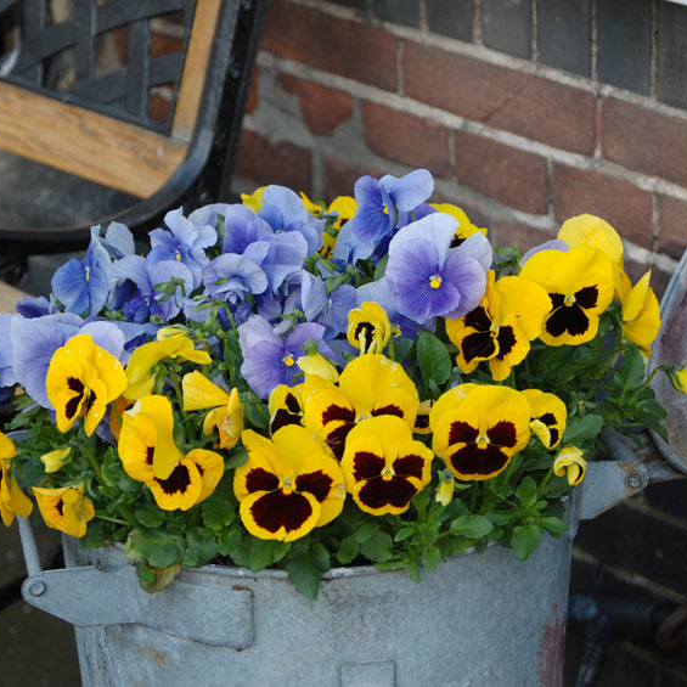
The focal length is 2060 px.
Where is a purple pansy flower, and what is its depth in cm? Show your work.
Location: (51, 339)
Endpoints: (12, 360), (117, 326)
Size in pixels = √((117 - 12)² + (360 - 326)²) = 110 px
Actual size ≈ 6.4 cm
Depth = focal length · actual size / size in pixels = 2060 · 6.4 / 110 = 119.9 cm
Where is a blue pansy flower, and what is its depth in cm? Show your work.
Location: (437, 269)
Endpoints: (388, 248), (484, 291)
Size in pixels = √((484 - 388)² + (291 - 248)²) = 105 px
Actual size ≈ 6.0 cm
Depth = focal length · actual size / size in pixels = 2060 · 6.0 / 105 = 117.7 cm
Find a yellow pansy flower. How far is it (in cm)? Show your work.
Location: (360, 399)
Endpoints: (304, 422), (409, 377)
Size in pixels = √((409 - 304)² + (422 - 377)²) = 114 px
Actual size ≈ 6.3 cm
Depth = focal length · actual size / size in pixels = 2060 · 6.3 / 114 = 113.8 cm
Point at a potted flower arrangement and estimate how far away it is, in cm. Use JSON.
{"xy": [309, 383], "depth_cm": 114.9}
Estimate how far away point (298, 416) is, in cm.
117.2
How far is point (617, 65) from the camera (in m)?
1.626
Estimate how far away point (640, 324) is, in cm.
124.8
